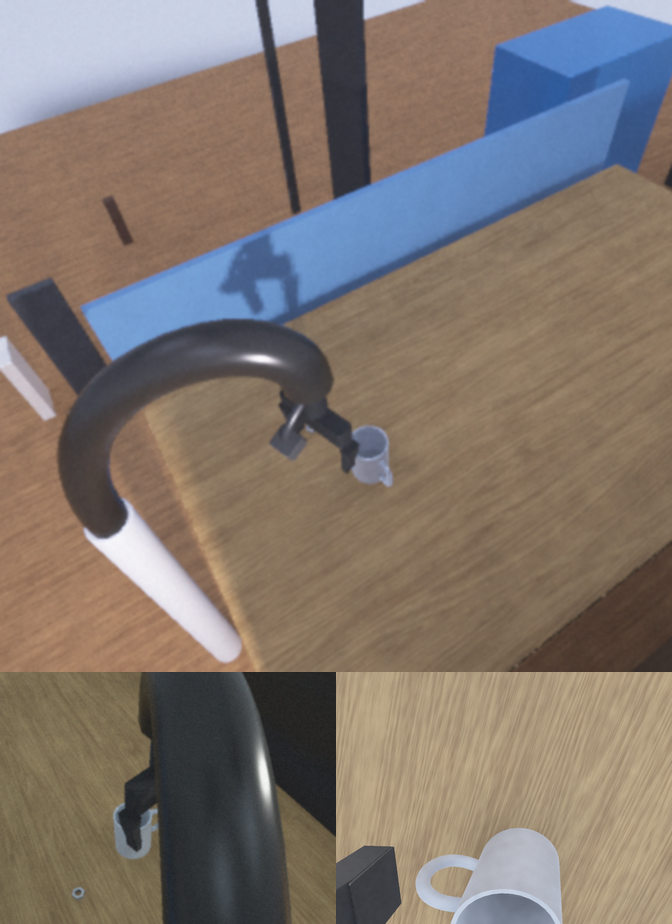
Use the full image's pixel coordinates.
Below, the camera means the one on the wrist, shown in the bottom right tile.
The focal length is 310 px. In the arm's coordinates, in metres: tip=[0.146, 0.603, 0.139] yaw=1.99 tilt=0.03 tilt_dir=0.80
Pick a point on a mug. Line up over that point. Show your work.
Mug: at (504, 872)
Spot straight below the gripper: (550, 772)
Error right in the picture ≈ -0.029 m
Error up in the picture ≈ -0.051 m
Picture right, in the arm's axes = (cos(yaw), sin(yaw)) = (cos(1.99), sin(1.99)) = (-0.407, 0.913)
Picture up, in the arm's axes = (-sin(yaw), cos(yaw)) = (-0.913, -0.407)
Move = error right × picture right + error up × picture up = -0.029 × (-0.407, 0.913) + (-0.051) × (-0.913, -0.407) = (0.058, -0.006) m
Goal = tip + move = (0.146, 0.603) + (0.058, -0.006) = (0.204, 0.597) m
Distance to move = √(0.058² + (-0.006)²) = 0.058 m
Lined up before moving (within 0.02 m)? 0.058 ≥ 0.02, so no
